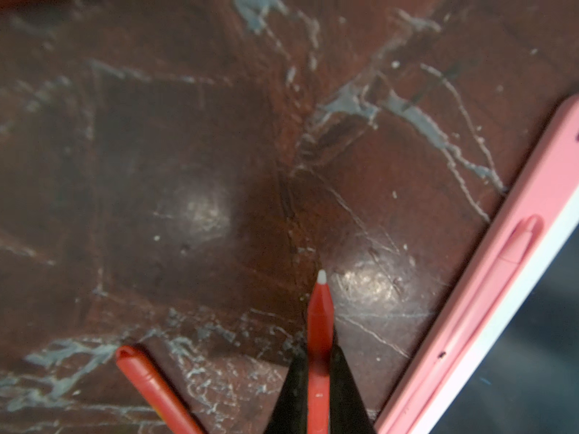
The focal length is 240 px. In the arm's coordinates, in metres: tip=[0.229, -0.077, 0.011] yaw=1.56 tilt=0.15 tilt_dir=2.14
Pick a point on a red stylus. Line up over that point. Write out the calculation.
Red stylus: at (319, 325)
Spot straight below the gripper: (317, 355)
Error right in the image: about 0.000 m
Error up in the image: about 0.018 m
Image right, in the arm's axes = (cos(yaw), sin(yaw)) = (cos(1.56), sin(1.56)) = (0.011, 1.000)
Image up, in the arm's axes = (-sin(yaw), cos(yaw)) = (-1.000, 0.011)
Move = error right * image right + error up * image up = 0.000 * (0.011, 1.000) + 0.018 * (-1.000, 0.011) = (-0.018, 0.000) m
Target = tip + move = (0.229, -0.077) + (-0.018, 0.000) = (0.211, -0.077) m
Length of the move = sqrt((-0.018)^2 + 0.000^2) = 0.018 m
Lined up before moving (within 0.02 m)? 0.018 < 0.02, so yes
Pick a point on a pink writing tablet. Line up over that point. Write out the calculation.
Pink writing tablet: at (475, 302)
Spot straight below the gripper: (317, 355)
Error right in the image: about 0.056 m
Error up in the image: about 0.025 m
Image right, in the arm's axes = (cos(yaw), sin(yaw)) = (cos(1.56), sin(1.56)) = (0.011, 1.000)
Image up, in the arm's axes = (-sin(yaw), cos(yaw)) = (-1.000, 0.011)
Move = error right * image right + error up * image up = 0.056 * (0.011, 1.000) + 0.025 * (-1.000, 0.011) = (-0.024, 0.056) m
Target = tip + move = (0.229, -0.077) + (-0.024, 0.056) = (0.205, -0.021) m
Length of the move = sqrt((-0.024)^2 + 0.056^2) = 0.061 m
Lined up before moving (within 0.02 m)? 0.061 >= 0.02, so no
